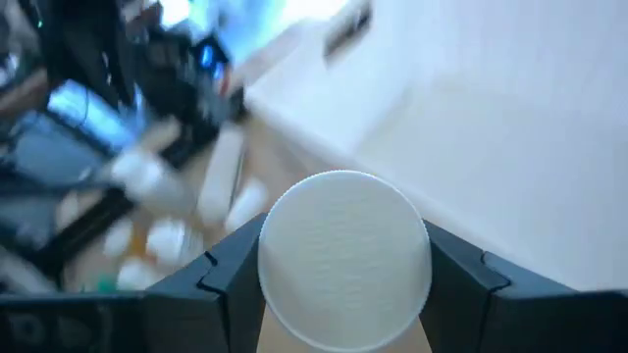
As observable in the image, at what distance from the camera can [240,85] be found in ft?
2.292

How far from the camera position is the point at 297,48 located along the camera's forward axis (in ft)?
1.117

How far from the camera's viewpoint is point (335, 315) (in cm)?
8.1

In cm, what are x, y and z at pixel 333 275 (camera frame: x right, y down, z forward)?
(0.5, 2.5, 8.2)

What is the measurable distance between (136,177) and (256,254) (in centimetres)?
46.1

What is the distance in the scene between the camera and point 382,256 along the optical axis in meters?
0.082

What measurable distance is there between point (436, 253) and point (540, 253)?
34.0 cm

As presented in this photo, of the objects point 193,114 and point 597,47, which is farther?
point 193,114

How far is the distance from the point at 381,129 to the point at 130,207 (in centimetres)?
49.0

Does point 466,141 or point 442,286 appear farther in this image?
point 466,141

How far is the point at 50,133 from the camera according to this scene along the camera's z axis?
1.494 m

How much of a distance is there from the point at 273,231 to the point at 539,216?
38.0 centimetres

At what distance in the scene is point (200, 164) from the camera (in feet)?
2.013

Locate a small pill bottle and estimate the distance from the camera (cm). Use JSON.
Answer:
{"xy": [342, 260], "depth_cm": 8.2}

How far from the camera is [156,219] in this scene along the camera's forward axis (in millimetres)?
572

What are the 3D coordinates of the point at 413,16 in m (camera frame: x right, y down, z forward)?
(0.132, -0.208, 0.416)

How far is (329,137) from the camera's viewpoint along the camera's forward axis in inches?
16.50

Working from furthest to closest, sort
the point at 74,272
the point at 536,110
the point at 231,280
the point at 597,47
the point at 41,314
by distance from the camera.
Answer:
1. the point at 74,272
2. the point at 536,110
3. the point at 597,47
4. the point at 231,280
5. the point at 41,314
